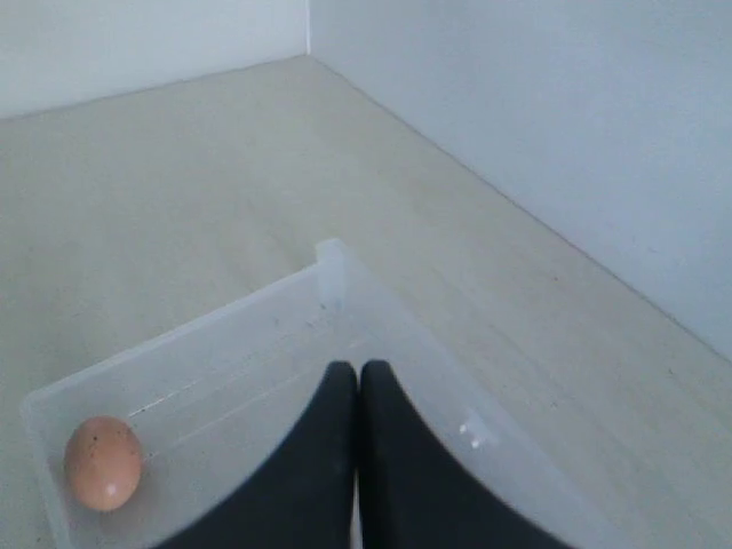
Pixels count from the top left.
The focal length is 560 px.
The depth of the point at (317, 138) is 71.3 cm.
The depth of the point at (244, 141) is 69.9 cm.
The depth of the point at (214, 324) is 42.8 cm.
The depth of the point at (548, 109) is 53.9 cm.
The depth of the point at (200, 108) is 75.9 cm.
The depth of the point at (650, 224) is 49.4 cm.
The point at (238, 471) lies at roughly 37.4 cm from the camera.
